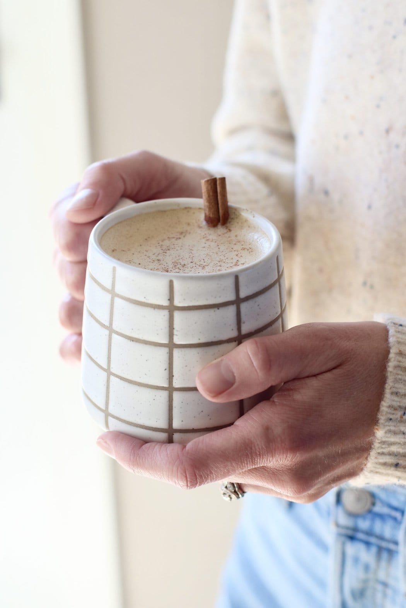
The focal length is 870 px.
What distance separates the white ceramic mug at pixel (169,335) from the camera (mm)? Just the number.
381
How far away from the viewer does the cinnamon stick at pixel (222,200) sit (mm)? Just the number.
437
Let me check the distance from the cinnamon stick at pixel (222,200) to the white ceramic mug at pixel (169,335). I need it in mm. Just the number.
89
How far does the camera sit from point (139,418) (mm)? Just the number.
402
